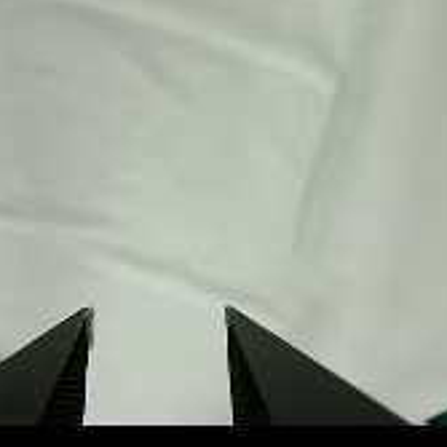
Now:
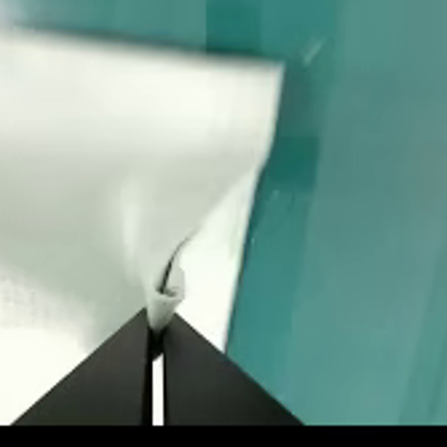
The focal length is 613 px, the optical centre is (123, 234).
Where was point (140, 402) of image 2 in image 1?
on the gripper
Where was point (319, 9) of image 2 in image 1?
out of view
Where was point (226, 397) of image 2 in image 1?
on the gripper
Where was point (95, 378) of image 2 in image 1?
on the gripper
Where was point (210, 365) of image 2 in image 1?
on the gripper
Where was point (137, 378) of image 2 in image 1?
on the gripper
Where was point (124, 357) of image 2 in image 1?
on the gripper
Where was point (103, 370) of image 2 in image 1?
on the gripper
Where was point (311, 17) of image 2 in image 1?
out of view
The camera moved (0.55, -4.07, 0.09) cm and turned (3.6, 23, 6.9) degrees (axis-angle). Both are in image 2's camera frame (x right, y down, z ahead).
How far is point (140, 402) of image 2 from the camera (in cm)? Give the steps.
Same point in image 1: it moves with the camera, so can't triangulate
Estimated depth ≈ 11.1 cm
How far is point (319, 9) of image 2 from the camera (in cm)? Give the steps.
Same point in image 1: out of view, so can't triangulate
Estimated depth ≈ 20.0 cm
